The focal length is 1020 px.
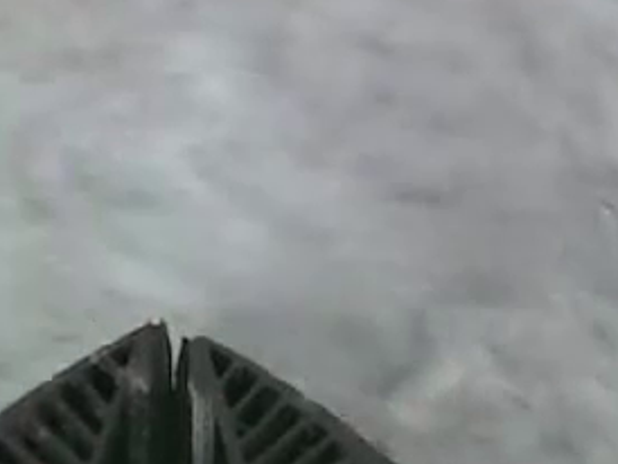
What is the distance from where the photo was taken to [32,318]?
0.157 metres

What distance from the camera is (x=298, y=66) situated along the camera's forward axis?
0.583 ft

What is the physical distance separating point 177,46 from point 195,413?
0.242 ft

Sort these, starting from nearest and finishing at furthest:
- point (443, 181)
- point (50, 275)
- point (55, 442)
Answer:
point (55, 442) → point (50, 275) → point (443, 181)

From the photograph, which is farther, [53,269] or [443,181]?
[443,181]

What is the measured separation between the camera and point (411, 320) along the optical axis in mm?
178

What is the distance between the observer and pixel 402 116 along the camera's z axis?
18.3 cm

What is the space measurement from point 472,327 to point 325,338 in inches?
1.07

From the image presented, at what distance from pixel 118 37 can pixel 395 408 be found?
3.06 inches

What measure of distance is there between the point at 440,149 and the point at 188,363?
0.251ft

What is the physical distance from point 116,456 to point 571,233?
0.350ft

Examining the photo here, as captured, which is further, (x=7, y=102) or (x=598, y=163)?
(x=598, y=163)

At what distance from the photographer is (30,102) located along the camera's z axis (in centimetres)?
16.1

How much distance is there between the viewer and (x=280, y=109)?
17.6 cm

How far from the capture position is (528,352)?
0.185 m

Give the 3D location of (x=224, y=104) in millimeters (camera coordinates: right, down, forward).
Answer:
(-14, -22, 172)

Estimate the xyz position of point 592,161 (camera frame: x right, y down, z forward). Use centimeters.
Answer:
(5.2, -1.3, 19.5)

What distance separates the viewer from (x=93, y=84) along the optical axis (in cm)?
16.5

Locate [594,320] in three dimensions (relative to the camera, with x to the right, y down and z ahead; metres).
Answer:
(0.051, 0.016, 0.190)

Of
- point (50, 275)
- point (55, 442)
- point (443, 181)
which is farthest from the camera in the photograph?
point (443, 181)

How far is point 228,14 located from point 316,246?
4.3 centimetres

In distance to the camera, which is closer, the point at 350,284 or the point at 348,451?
the point at 348,451

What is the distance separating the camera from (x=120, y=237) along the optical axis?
0.163 m
